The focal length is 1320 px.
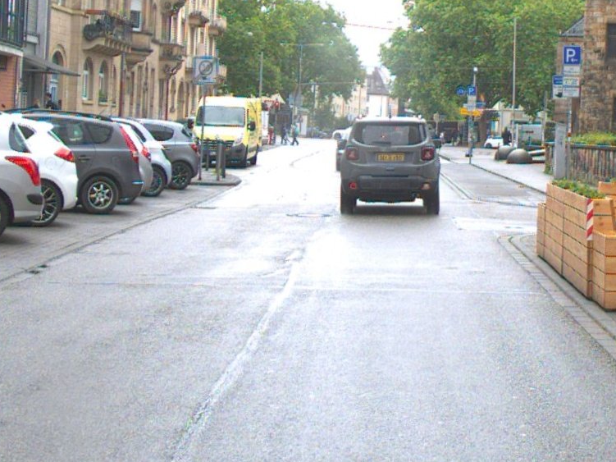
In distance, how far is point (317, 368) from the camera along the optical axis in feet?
28.2

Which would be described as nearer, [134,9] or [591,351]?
[591,351]

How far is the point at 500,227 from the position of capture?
68.2ft

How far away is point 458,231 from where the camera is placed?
790 inches

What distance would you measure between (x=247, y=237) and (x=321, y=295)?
574cm

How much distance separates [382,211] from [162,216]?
4.16m

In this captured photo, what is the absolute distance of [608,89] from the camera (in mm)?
51911

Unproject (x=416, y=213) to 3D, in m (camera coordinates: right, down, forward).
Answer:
(1.93, -0.29, 23.69)

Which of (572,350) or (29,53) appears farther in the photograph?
(29,53)

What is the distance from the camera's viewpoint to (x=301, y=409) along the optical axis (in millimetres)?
7464

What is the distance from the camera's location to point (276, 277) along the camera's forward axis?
13768 millimetres

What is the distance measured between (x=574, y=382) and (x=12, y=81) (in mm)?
44161

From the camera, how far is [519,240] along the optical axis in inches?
724

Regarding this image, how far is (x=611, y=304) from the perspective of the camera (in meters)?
11.4

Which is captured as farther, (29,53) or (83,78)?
(83,78)

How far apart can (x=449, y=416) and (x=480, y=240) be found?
11165 millimetres

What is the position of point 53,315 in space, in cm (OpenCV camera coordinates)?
(-209, 66, 1115)

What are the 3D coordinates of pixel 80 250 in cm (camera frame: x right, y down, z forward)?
(-277, 22, 1647)

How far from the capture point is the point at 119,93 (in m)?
69.8

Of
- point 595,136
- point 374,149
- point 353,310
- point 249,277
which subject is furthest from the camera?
point 595,136

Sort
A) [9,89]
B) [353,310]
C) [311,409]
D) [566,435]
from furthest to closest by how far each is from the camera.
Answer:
[9,89], [353,310], [311,409], [566,435]

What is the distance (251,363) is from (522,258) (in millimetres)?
7694

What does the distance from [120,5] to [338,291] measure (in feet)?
190
